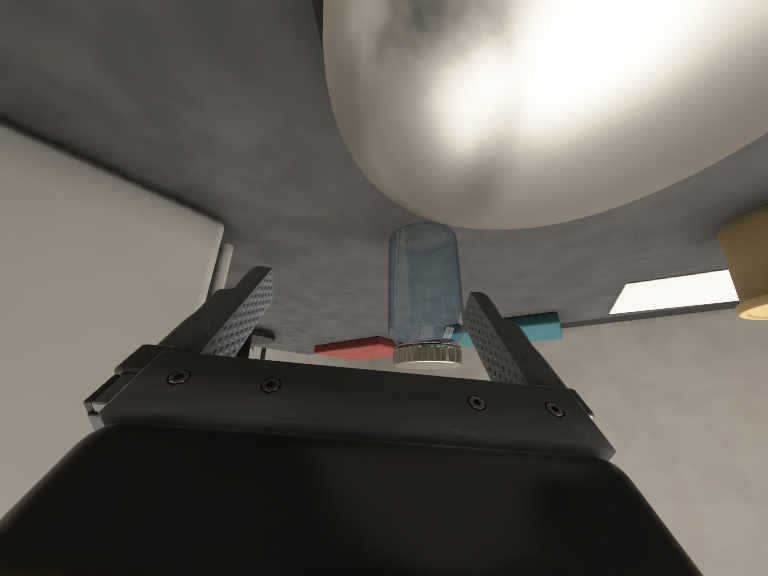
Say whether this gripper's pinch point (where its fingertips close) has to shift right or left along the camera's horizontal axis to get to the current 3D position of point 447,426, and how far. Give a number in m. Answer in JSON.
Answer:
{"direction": "right", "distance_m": 0.021}

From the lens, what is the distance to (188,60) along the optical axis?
0.508 feet

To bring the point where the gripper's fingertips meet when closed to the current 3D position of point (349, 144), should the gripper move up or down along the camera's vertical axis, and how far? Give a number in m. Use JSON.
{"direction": "up", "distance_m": 0.067}

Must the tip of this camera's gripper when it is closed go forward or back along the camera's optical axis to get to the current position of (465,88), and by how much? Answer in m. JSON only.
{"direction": "back", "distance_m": 0.069}

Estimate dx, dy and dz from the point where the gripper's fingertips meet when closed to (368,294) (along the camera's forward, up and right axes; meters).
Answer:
(0.330, -0.007, -0.020)

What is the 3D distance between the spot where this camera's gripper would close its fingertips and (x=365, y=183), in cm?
12.1

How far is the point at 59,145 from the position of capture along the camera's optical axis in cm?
20.8

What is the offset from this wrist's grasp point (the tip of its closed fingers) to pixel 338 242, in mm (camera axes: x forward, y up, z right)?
(168, 57, -46)

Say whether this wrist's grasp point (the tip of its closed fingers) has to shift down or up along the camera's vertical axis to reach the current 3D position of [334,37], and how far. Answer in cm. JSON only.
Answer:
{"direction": "up", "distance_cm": 8.0}

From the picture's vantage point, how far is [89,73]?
0.16m

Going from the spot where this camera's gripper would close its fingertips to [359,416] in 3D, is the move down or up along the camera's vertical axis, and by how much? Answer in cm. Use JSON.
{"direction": "down", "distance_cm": 2.5}

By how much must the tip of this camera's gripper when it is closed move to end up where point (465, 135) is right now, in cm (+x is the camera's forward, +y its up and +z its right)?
(-5.2, 6.4, 3.9)

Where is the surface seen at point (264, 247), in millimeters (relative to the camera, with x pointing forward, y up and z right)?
(345, 49, -145)

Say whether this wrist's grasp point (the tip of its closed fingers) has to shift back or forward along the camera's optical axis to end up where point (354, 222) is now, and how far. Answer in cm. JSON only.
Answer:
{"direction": "forward", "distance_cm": 13.0}

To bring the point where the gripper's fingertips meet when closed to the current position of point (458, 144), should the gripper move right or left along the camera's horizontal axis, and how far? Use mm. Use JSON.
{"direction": "right", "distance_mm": 37}

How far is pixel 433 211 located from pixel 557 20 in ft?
0.28

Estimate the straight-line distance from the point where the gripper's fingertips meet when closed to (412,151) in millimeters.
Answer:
78

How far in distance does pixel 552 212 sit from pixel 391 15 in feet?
0.41

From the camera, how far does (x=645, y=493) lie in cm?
297.2

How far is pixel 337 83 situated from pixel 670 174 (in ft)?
0.49
